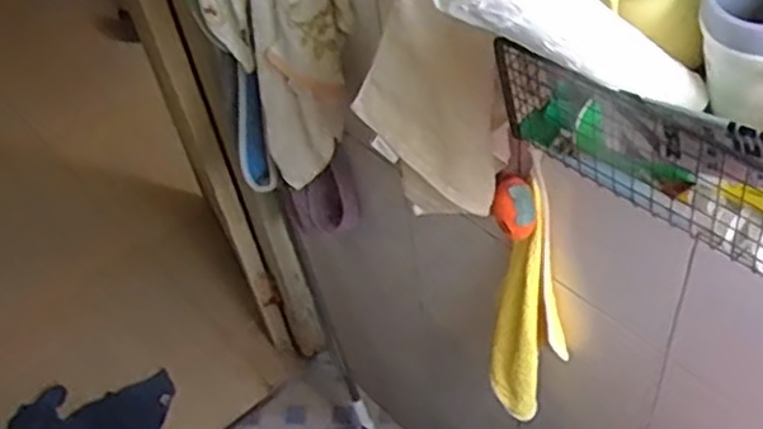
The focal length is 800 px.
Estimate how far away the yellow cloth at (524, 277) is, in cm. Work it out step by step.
Opposite edges: (534, 165), (532, 421)
Actual size ≈ 29.2 cm
Size in the image = √((534 - 532)² + (421 - 165)²) = 256 px
Distance from the camera = focal length × actual size / size in the image = 800 × 29.2 / 256 = 91.2 cm
